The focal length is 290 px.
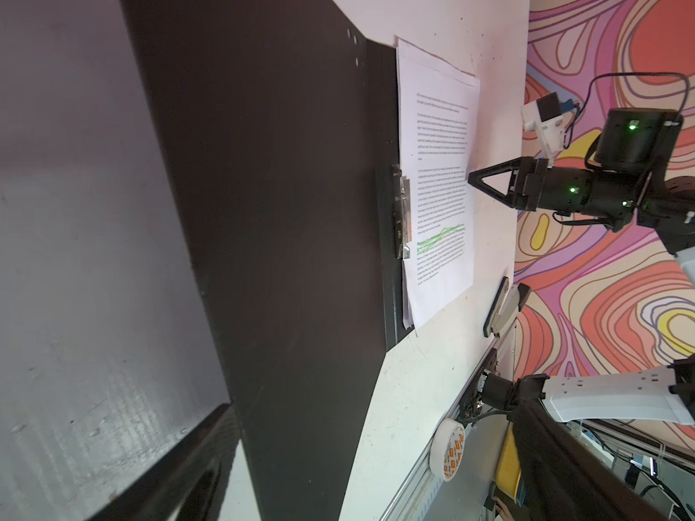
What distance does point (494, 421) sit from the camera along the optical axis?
0.80 meters

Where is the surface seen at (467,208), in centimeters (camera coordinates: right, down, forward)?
(20.1, -8.1, 46.8)

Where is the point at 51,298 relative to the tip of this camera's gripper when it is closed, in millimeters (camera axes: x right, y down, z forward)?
(-141, -34, 50)

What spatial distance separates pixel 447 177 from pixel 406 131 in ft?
0.38

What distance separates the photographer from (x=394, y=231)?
326 millimetres

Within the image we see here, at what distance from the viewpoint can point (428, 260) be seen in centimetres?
39.3

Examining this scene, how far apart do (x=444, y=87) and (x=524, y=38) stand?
38.8cm

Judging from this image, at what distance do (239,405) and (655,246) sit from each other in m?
0.84

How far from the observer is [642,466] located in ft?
2.31

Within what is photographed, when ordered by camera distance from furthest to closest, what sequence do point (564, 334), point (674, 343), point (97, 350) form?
1. point (564, 334)
2. point (674, 343)
3. point (97, 350)

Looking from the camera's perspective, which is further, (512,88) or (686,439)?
(686,439)

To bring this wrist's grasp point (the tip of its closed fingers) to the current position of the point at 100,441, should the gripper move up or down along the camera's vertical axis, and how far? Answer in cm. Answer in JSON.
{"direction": "down", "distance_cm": 3.9}

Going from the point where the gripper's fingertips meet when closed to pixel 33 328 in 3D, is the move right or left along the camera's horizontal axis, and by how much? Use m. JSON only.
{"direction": "left", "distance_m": 0.146}

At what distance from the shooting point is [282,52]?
7.25 inches

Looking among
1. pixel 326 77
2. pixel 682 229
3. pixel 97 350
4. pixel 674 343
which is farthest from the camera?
pixel 674 343

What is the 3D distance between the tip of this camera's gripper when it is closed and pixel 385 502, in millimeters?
408

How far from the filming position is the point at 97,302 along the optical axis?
156 mm

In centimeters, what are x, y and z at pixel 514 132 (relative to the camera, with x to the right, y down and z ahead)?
(36.5, -26.0, 60.1)

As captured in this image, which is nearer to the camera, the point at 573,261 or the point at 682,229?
the point at 682,229

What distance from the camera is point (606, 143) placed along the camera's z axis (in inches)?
13.08

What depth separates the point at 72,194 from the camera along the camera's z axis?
0.14 metres

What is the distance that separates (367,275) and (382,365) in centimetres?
11.8

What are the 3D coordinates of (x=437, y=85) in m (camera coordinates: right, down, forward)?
(0.114, -0.205, 0.353)

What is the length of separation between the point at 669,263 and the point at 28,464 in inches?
37.27

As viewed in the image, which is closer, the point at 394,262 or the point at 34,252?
the point at 34,252

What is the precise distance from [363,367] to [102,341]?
0.22 m

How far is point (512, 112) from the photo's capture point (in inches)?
22.50
